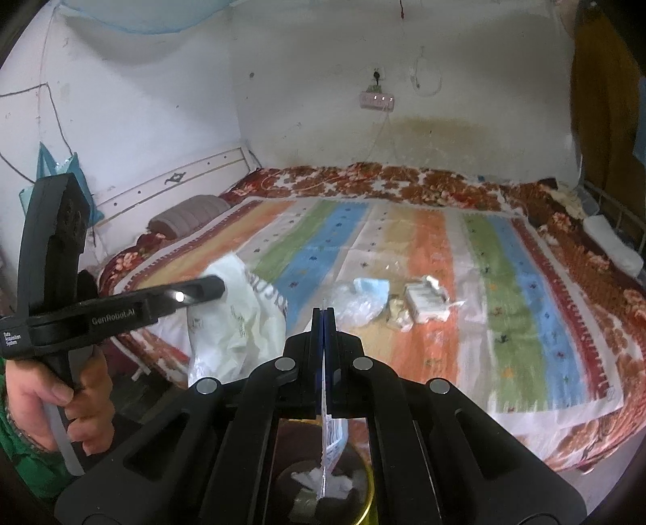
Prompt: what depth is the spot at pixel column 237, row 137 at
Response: 154.1 centimetres

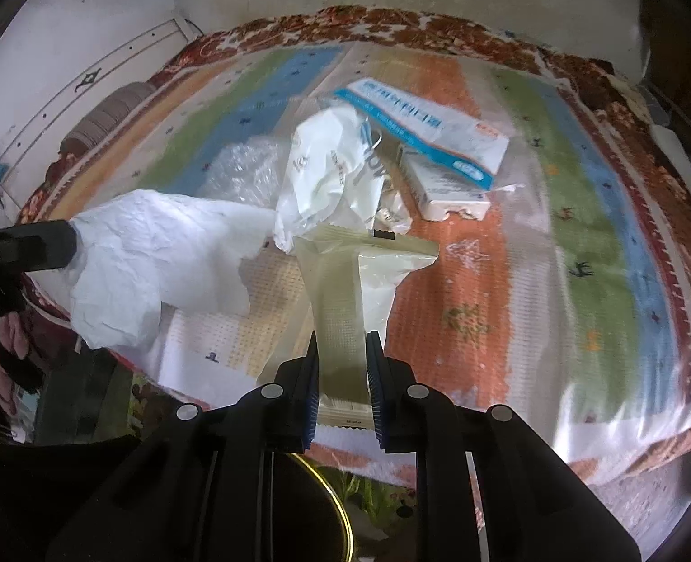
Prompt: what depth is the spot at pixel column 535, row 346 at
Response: 19.0 centimetres

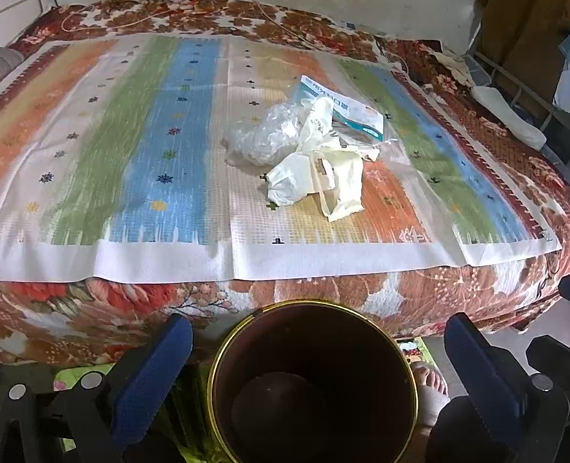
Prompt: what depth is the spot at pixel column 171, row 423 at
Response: 49.9 centimetres

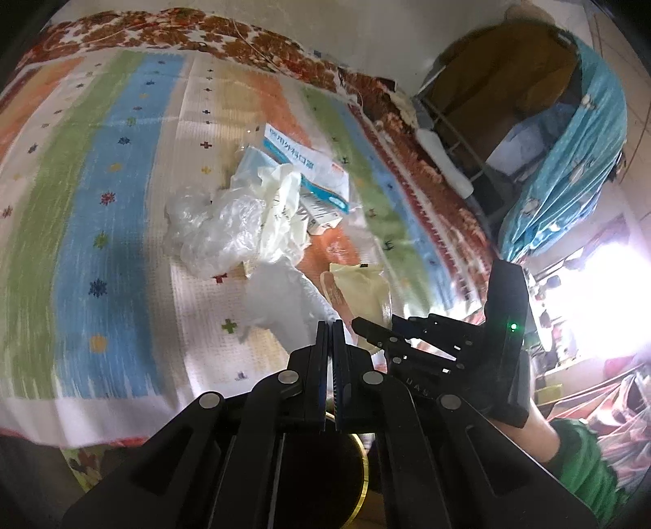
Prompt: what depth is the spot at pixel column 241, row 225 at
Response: 21.2 centimetres

